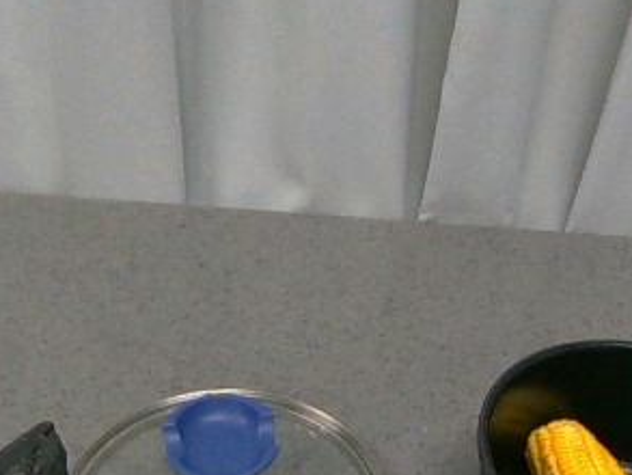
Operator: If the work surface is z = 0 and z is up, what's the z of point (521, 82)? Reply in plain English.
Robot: Its height is 12.9 centimeters.
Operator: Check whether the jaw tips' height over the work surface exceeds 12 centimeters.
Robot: yes
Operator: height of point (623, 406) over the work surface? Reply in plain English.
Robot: Its height is 5.2 centimeters.
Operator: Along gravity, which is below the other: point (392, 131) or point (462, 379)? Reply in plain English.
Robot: It's point (462, 379).
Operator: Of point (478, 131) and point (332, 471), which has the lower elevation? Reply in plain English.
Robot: Point (332, 471) is lower.
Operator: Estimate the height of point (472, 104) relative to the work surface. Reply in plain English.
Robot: It's 11.2 centimeters up.
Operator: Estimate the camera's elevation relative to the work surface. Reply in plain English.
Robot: It's 34.8 centimeters up.
